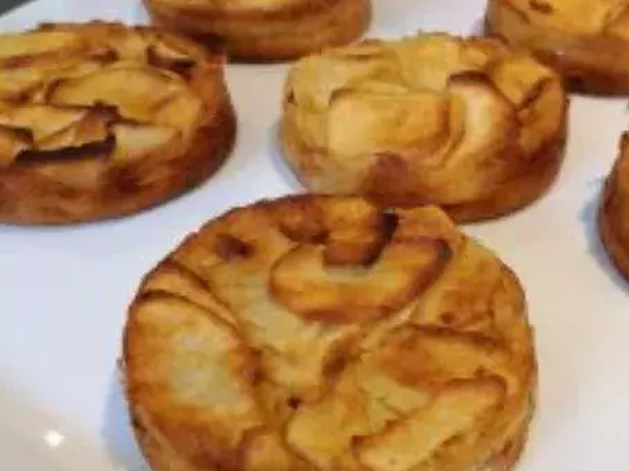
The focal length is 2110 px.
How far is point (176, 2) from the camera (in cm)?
73.0
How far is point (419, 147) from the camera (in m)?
0.64
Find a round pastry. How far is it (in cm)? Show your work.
Location: (331, 370)
Edges: (123, 365), (534, 378)
Apparent size = sqrt((534 - 123)^2 + (378 - 365)^2) = 411 px
True size: about 10.7 cm
Distance = focal length * true size / apparent size = 2110 * 10.7 / 411 = 54.9 cm
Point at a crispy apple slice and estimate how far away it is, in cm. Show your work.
Location: (356, 281)
Edges: (272, 292), (444, 268)
Apparent size = sqrt((444 - 272)^2 + (292 - 268)^2) = 174 px
True size: about 4.8 cm
Distance = focal length * true size / apparent size = 2110 * 4.8 / 174 = 58.2 cm
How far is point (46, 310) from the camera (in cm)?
61.5
